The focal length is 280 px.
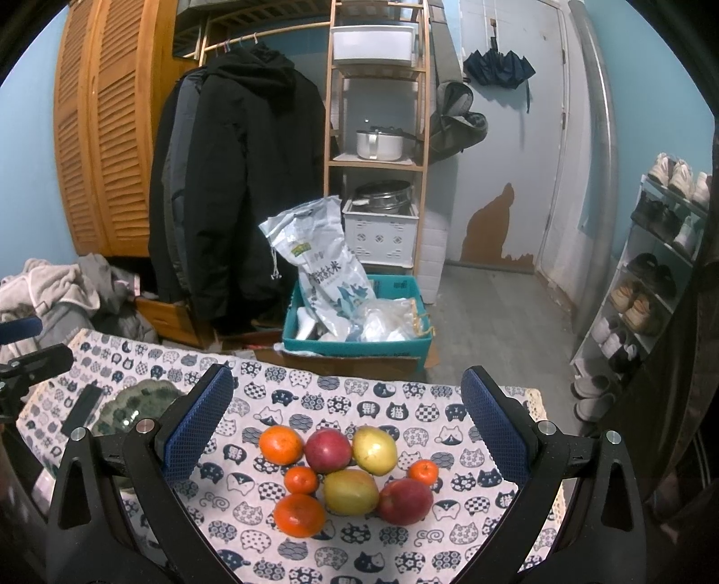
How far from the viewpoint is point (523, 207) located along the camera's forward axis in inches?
56.19

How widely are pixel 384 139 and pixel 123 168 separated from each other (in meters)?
0.87

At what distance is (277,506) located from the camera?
0.898 feet

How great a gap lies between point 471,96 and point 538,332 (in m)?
1.12

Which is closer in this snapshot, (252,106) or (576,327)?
(252,106)

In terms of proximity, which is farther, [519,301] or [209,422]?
[519,301]

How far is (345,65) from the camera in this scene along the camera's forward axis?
0.62 meters

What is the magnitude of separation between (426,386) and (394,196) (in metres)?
0.63

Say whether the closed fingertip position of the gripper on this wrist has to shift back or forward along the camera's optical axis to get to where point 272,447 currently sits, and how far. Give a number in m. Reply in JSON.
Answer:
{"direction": "forward", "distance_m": 0.215}

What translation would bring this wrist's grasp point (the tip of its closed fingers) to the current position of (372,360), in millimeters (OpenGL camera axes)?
(59, -130, -515)

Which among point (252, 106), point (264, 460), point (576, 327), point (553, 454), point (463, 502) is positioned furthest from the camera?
point (576, 327)

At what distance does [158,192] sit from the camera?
0.62m

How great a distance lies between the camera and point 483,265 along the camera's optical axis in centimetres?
168.3

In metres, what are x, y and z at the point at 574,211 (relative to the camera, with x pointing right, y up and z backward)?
(1.370, 0.475, -1.206)

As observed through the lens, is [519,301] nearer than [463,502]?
No

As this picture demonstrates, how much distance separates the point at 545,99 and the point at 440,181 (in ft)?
3.42

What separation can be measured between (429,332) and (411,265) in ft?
0.92

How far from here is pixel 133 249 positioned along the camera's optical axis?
2.649 feet

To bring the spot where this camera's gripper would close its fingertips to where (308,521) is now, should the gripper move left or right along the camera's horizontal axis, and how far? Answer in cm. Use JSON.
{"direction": "left", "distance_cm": 4.9}

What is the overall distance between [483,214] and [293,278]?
1297mm

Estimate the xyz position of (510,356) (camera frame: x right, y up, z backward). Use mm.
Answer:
(705, -287, -1031)

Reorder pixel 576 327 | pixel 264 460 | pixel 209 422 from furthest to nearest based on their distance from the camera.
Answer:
pixel 576 327 → pixel 264 460 → pixel 209 422

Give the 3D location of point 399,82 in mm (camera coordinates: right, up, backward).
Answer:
(196, 779, -812)

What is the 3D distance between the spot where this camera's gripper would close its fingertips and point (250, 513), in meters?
0.35

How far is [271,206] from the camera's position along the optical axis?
2.191 ft

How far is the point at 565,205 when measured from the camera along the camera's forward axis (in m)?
1.27

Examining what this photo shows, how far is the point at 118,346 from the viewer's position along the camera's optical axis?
52.1 cm
